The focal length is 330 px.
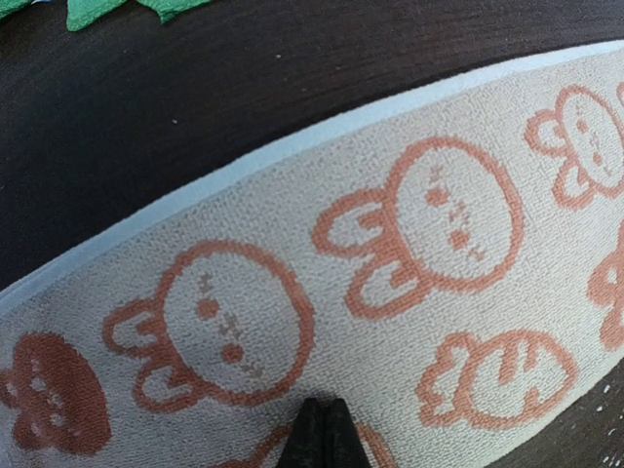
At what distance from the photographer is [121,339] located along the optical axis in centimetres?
8.6

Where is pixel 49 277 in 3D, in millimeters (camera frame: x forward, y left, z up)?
(88, 95, -12)

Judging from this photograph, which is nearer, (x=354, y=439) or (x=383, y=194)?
(x=354, y=439)

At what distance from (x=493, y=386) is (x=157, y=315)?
0.108m

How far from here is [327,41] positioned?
0.101 metres

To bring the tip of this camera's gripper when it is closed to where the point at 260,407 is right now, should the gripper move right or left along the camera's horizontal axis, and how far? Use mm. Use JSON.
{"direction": "left", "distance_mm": 18}

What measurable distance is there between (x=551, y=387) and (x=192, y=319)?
0.406 feet

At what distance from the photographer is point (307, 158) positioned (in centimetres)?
9.4

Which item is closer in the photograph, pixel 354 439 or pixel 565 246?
pixel 354 439

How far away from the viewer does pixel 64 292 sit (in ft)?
0.285

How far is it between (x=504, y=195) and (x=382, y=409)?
78 mm

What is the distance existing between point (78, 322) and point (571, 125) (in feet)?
0.645

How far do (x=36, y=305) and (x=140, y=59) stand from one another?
99 mm

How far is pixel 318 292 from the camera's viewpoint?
90 millimetres

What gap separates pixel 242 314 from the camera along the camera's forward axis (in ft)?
0.291

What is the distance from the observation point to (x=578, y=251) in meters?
0.095

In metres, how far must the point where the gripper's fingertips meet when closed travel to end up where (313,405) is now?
0.011

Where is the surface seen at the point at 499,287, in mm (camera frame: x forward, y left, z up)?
(93, -57, -14)

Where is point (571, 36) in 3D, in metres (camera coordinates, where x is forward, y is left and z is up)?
(0.106, -0.124, 0.102)

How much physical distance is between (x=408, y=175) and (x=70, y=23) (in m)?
0.159

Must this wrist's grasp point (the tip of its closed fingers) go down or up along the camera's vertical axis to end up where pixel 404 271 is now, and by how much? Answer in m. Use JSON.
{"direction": "up", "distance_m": 0.045}

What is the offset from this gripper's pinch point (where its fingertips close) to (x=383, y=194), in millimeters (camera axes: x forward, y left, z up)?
(1, -17, 67)

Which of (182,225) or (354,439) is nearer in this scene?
(354,439)

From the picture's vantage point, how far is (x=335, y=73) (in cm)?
10.1

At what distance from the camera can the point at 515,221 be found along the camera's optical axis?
9.5 centimetres
